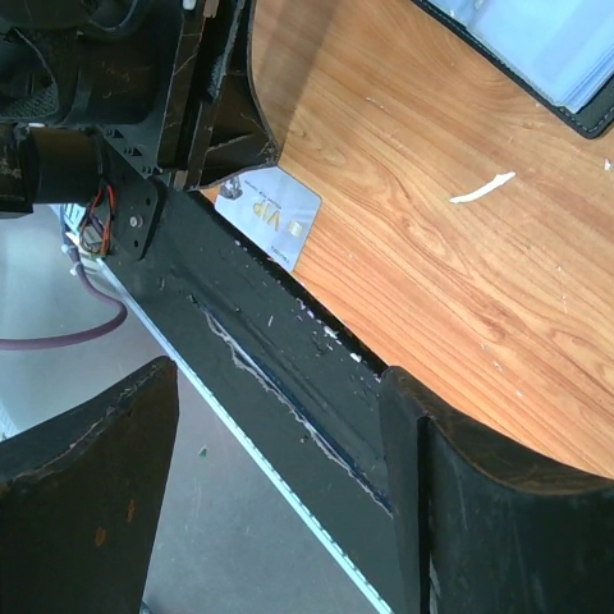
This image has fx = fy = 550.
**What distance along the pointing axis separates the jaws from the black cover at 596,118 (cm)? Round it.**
12

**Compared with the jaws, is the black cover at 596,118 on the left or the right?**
right

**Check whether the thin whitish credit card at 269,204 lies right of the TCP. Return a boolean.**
False

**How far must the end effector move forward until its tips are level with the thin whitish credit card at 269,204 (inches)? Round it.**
8

